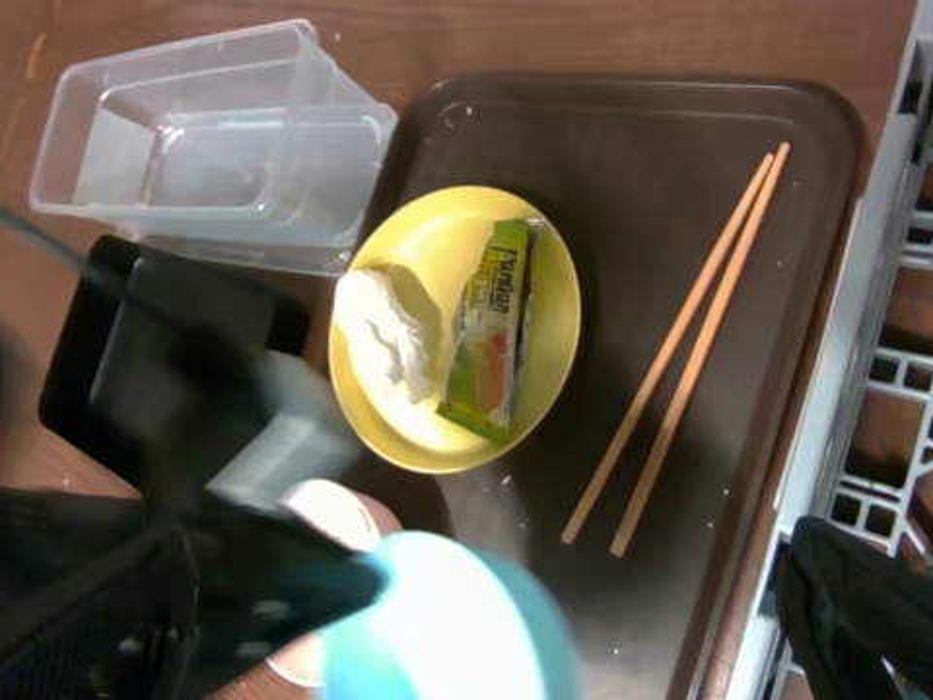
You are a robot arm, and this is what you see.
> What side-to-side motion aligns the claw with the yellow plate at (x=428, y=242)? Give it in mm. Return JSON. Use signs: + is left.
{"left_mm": 36}
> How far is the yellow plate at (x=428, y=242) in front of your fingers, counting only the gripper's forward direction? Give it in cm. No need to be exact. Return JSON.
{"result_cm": 36}
